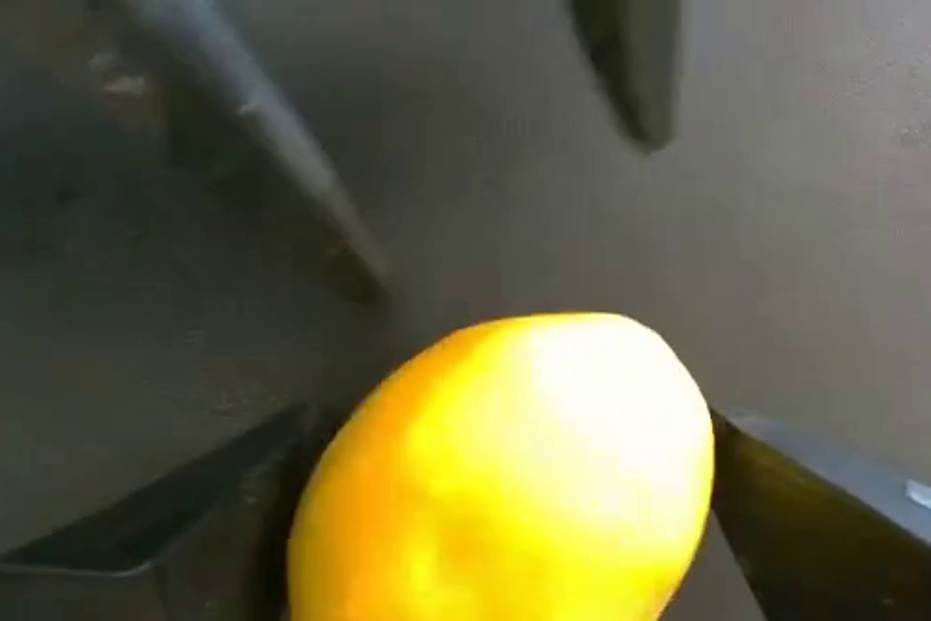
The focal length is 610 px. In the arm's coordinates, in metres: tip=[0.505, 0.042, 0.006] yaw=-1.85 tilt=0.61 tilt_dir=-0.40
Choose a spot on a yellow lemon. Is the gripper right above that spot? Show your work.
Yellow lemon: pixel (500, 496)
Going straight down, the gripper lands at: (526, 441)
Gap right in the picture ≈ -0.010 m
Gap up in the picture ≈ -0.009 m
Picture right, in the arm's axes = (cos(yaw), sin(yaw)) = (cos(-1.85), sin(-1.85)) = (-0.276, -0.961)
Picture up, in the arm's axes = (-sin(yaw), cos(yaw)) = (0.961, -0.276)
Move = gap right · picture right + gap up · picture up = -0.010 · (-0.276, -0.961) + (-0.009) · (0.961, -0.276) = (-0.006, 0.012) m
Goal = tip + move = (0.505, 0.042) + (-0.006, 0.012) = (0.499, 0.054) m
Distance to move = √((-0.006)² + 0.012²) = 0.013 m
Lined up (within 0.02 m)? 0.013 < 0.02, so yes
